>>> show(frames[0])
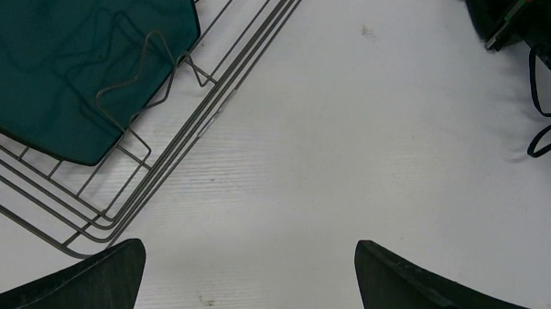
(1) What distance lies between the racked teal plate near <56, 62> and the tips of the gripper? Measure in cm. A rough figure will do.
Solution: I estimate 19 centimeters.
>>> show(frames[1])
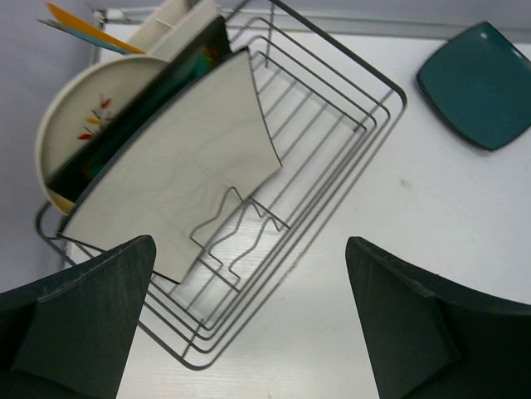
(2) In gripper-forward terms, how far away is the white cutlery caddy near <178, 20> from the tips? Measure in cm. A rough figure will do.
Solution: About 33 centimeters, forward only.
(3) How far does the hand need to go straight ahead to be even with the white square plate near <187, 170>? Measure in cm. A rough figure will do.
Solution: About 14 centimeters along the axis.
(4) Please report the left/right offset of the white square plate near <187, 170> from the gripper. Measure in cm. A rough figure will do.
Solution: Just about 7 centimeters to the left.
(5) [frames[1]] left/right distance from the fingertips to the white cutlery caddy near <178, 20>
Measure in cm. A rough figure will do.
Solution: My estimate is 10 centimeters to the left.
